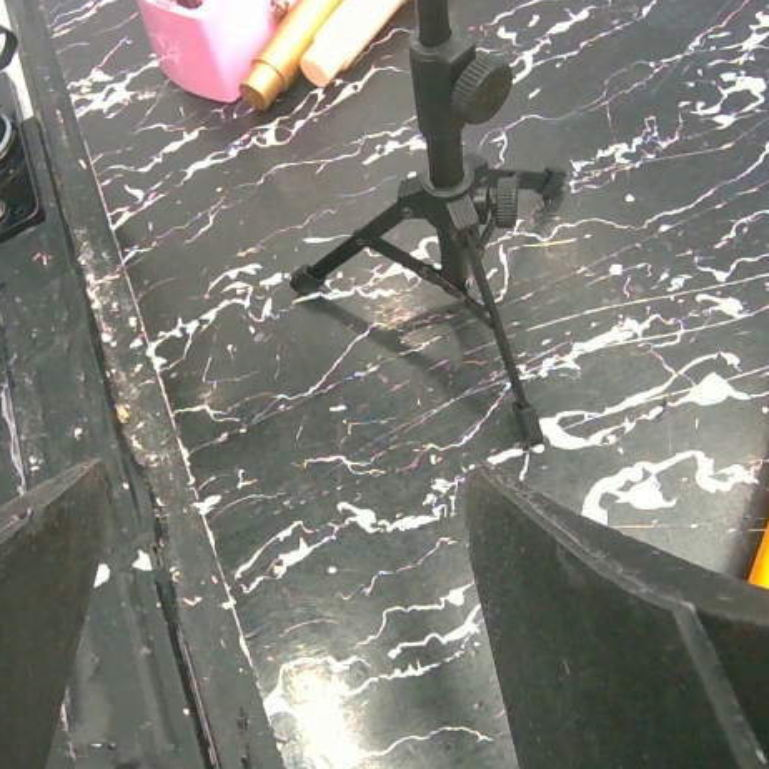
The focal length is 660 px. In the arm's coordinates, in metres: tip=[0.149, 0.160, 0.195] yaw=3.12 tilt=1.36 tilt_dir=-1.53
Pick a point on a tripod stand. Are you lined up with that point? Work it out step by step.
Tripod stand: at (468, 200)
Going straight down, the gripper lands at: (386, 611)
Error right in the picture ≈ 0.057 m
Error up in the picture ≈ 0.147 m
Picture right, in the arm's axes = (cos(yaw), sin(yaw)) = (cos(3.12), sin(3.12)) = (-1.000, 0.022)
Picture up, in the arm's axes = (-sin(yaw), cos(yaw)) = (-0.022, -1.000)
Move = error right × picture right + error up × picture up = 0.057 × (-1.000, 0.022) + 0.147 × (-0.022, -1.000) = (-0.060, -0.146) m
New position = tip + move = (0.149, 0.160) + (-0.060, -0.146) = (0.089, 0.014) m
Length of the move = √((-0.060)² + (-0.146)²) = 0.158 m
Lined up (within 0.02 m)? 0.158 ≥ 0.02, so no
